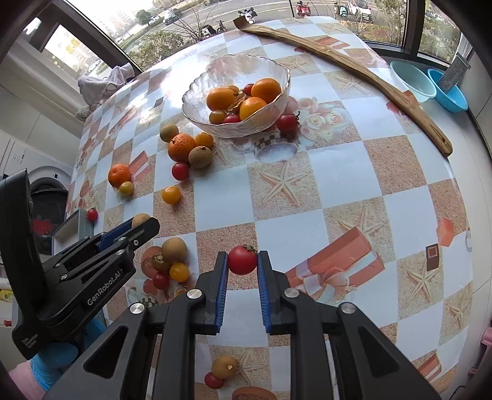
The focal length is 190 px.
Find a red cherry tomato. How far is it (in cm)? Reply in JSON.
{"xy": [242, 259], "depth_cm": 10.9}
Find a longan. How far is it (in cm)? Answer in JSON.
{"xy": [140, 218], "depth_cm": 17.0}
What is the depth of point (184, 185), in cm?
22.0
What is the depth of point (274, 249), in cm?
17.0
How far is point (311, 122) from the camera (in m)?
0.187
